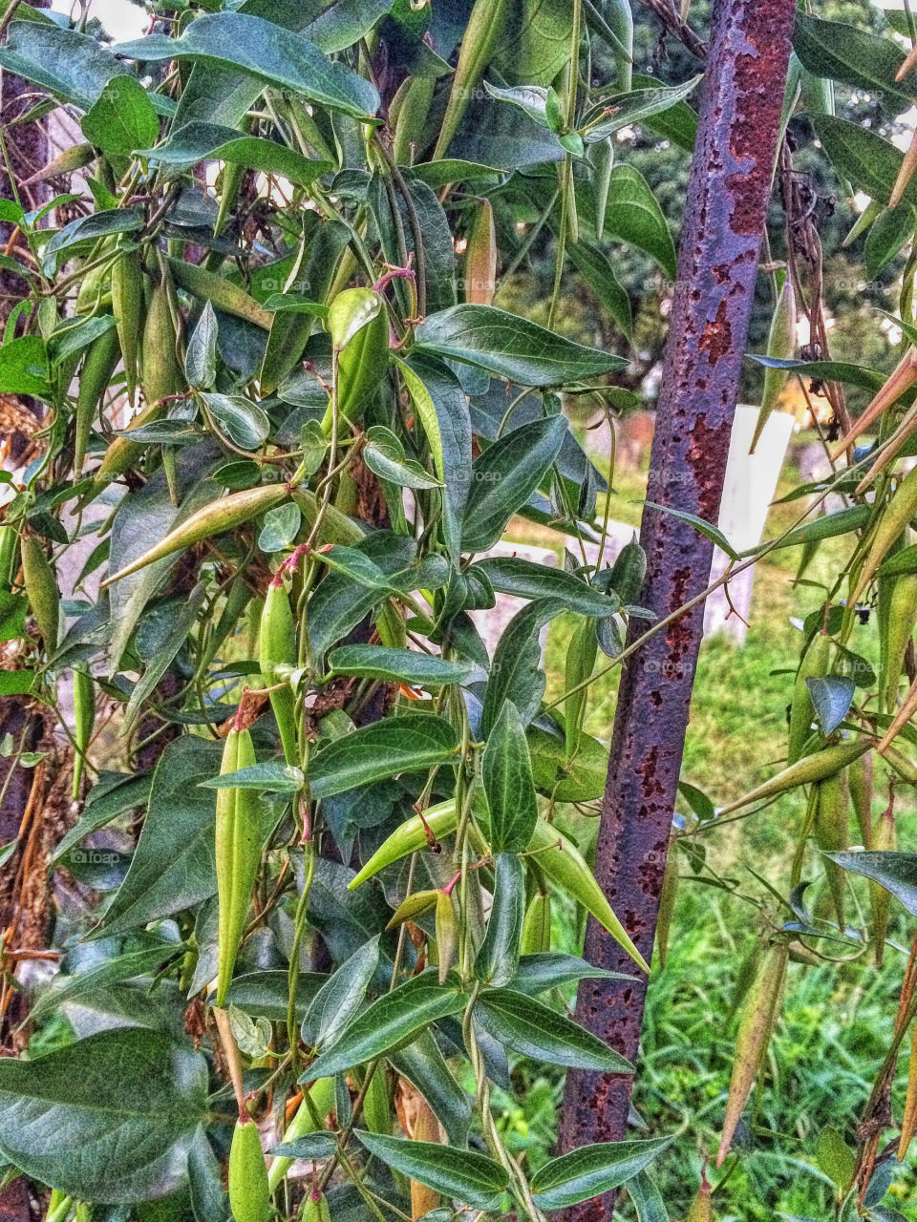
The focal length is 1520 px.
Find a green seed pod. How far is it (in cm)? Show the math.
Pixel: (235, 855)
Edges: (223, 1004), (243, 731)
Apparent size = √((243 − 223)² + (1004 − 731)²) = 274 px
True size ≈ 6.1 cm
Depth = focal length × true size ÷ apparent size = 1520 × 6.1 ÷ 274 = 33.8 cm
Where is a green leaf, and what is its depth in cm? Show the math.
Pixel: (265, 59)
Edges: (117, 44), (376, 93)
Apparent size = √((376 − 117)² + (93 − 44)²) = 264 px
True size ≈ 5.7 cm
Depth = focal length × true size ÷ apparent size = 1520 × 5.7 ÷ 264 = 32.8 cm
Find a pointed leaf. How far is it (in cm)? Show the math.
Pixel: (440, 1168)
Edges: (354, 1135), (502, 1190)
Apparent size = √((502 − 354)² + (1190 − 1135)²) = 158 px
True size ≈ 3.4 cm
Depth = focal length × true size ÷ apparent size = 1520 × 3.4 ÷ 158 = 32.7 cm
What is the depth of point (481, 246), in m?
0.431
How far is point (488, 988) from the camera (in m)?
0.338
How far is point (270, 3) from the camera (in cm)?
35.1
